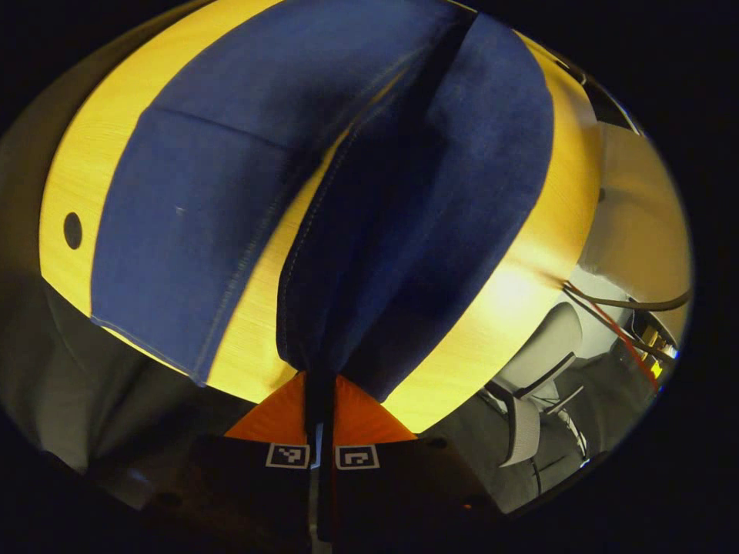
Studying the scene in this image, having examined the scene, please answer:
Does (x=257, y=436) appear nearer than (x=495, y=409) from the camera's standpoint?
Yes

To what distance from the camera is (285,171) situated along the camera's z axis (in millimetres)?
167

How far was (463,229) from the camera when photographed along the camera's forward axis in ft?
0.59

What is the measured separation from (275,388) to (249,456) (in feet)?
0.81

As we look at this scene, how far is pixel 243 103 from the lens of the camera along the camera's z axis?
0.13m

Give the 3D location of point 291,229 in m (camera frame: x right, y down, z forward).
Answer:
(-0.062, -0.044, 0.189)

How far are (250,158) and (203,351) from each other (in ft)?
0.77

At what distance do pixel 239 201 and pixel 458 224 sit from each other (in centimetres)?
17.3

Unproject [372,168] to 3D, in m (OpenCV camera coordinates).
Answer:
(0.005, -0.088, 0.163)

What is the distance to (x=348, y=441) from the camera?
7.4 centimetres

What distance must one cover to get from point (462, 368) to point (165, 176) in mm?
396

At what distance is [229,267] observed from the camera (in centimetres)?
18.9

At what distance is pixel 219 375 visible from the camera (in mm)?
242

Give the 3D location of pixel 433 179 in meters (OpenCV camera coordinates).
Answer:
(0.048, -0.078, 0.161)

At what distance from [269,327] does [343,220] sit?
141 millimetres

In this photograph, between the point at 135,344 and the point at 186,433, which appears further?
the point at 186,433

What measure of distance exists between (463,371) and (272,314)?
0.25 meters

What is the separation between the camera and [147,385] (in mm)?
357

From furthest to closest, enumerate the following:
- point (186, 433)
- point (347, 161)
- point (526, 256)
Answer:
point (186, 433) → point (526, 256) → point (347, 161)

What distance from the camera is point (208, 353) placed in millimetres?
222

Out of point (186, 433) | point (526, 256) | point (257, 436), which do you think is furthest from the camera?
point (186, 433)

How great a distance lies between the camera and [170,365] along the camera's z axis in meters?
0.22
